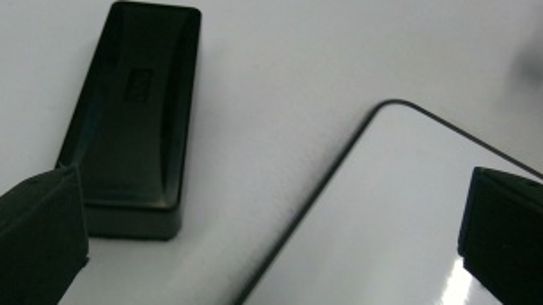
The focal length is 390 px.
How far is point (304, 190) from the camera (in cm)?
18.6
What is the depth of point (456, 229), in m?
0.18
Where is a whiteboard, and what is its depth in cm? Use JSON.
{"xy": [394, 234], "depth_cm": 17.3}
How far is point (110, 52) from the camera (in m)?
0.18
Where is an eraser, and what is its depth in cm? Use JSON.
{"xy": [132, 119], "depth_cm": 16.2}
